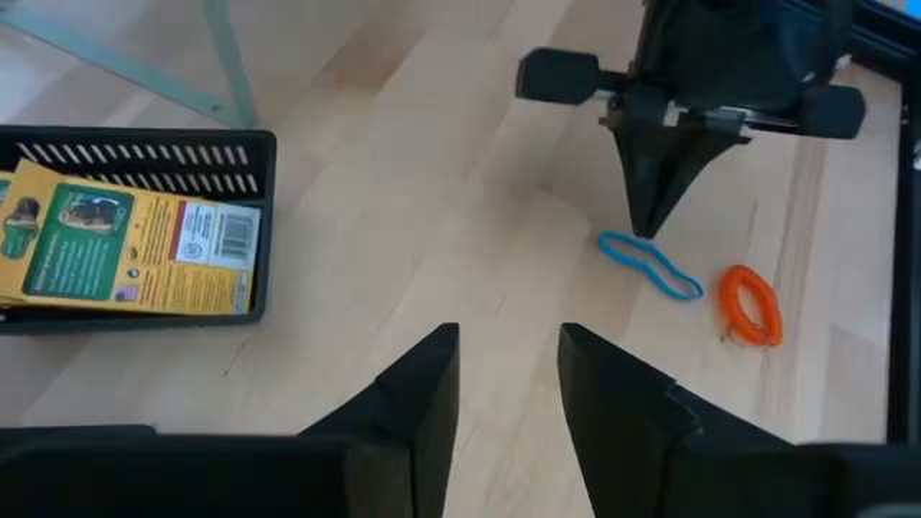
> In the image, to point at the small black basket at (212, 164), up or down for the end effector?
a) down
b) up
b
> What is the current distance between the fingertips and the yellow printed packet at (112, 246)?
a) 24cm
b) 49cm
a
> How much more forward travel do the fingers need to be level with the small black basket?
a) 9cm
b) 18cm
b
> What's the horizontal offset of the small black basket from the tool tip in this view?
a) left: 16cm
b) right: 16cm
a
